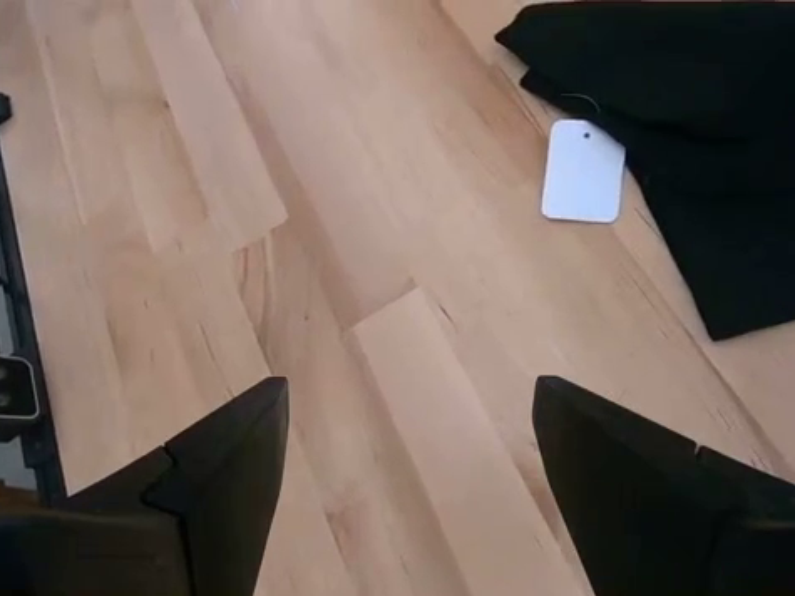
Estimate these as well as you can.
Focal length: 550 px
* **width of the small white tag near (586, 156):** 4cm
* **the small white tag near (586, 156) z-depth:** 27cm
